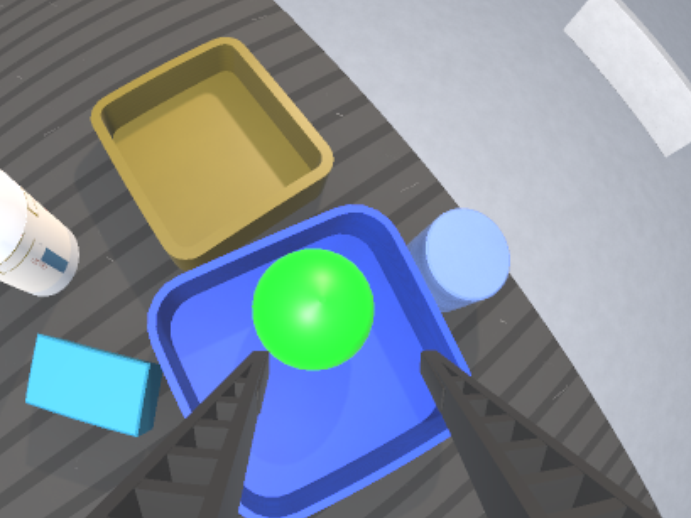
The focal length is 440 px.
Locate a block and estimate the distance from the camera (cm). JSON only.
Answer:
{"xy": [93, 385], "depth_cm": 20.1}

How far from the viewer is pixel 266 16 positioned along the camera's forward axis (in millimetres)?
329

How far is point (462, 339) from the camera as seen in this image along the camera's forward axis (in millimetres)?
290

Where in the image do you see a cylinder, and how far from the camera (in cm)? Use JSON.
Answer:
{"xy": [462, 259], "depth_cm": 25.0}

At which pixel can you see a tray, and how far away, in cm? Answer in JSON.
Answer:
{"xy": [318, 410], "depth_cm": 25.7}

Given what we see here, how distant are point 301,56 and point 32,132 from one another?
0.722 ft

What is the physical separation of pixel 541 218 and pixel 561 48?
93.6 centimetres

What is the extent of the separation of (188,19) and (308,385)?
11.96 inches

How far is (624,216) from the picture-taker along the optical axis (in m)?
1.512

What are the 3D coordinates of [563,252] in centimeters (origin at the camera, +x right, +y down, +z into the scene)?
(75.5, -2.3, 139.9)

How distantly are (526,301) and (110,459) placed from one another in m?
0.305

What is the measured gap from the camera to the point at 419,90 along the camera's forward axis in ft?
4.749

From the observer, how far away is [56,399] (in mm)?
194

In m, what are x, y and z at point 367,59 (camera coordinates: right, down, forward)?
(0.081, -0.700, 1.439)

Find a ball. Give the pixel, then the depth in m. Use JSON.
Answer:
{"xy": [313, 309], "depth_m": 0.206}

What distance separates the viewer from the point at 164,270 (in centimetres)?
26.3

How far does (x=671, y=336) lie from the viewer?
4.686 feet

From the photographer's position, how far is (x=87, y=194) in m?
0.263
